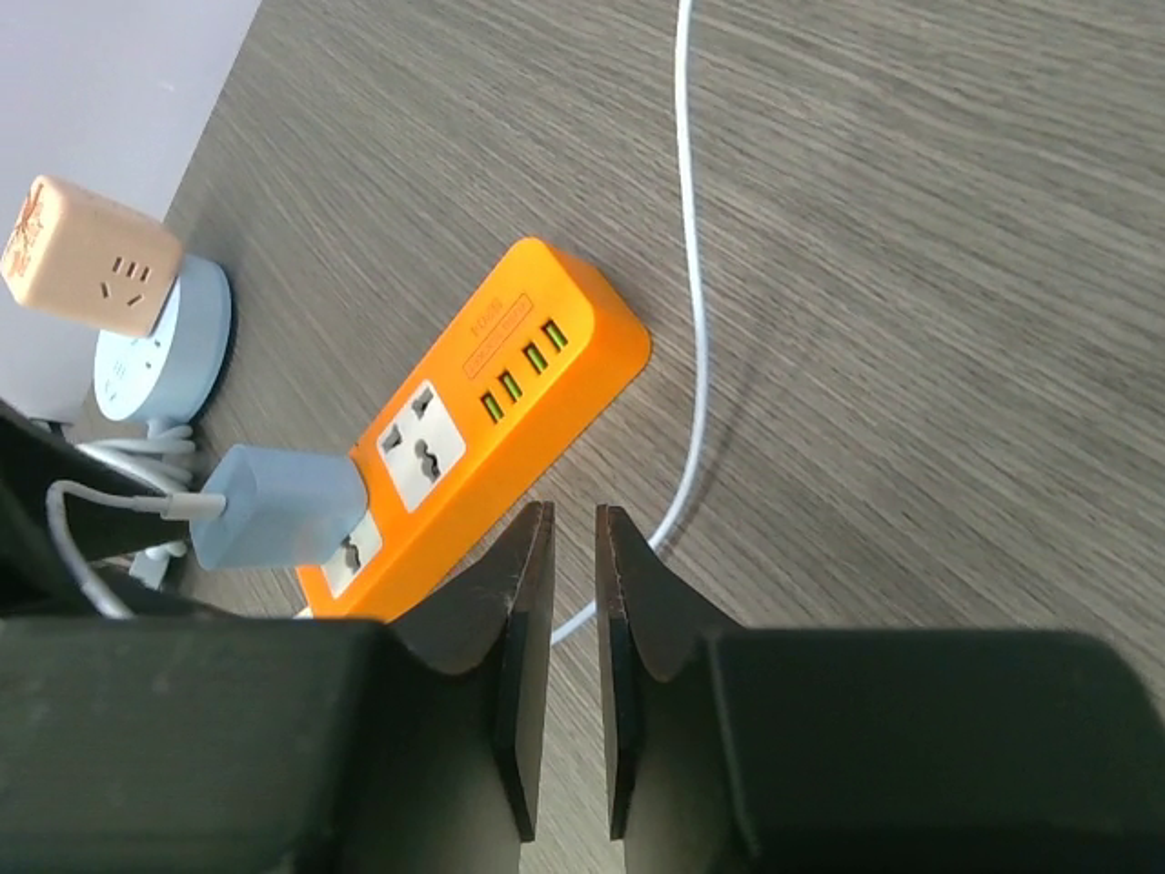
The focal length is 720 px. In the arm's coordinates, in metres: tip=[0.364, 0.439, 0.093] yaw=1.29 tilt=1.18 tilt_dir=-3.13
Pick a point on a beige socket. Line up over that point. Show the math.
Beige socket: at (95, 263)
Spot straight below the gripper: (717, 543)
Offset right in the image ≈ -0.281 m
Offset up in the image ≈ 0.137 m
Image right, in the arm's axes = (cos(yaw), sin(yaw)) = (cos(1.29), sin(1.29)) = (0.277, 0.961)
Image up, in the arm's axes = (-sin(yaw), cos(yaw)) = (-0.961, 0.277)
Move = offset right * image right + offset up * image up = -0.281 * (0.277, 0.961) + 0.137 * (-0.961, 0.277) = (-0.209, -0.232) m
New position = tip + move = (0.364, 0.439) + (-0.209, -0.232) = (0.155, 0.207) m
Distance to move = sqrt((-0.209)^2 + (-0.232)^2) = 0.312 m
Lined up already (within 0.02 m)? 0.312 >= 0.02, so no
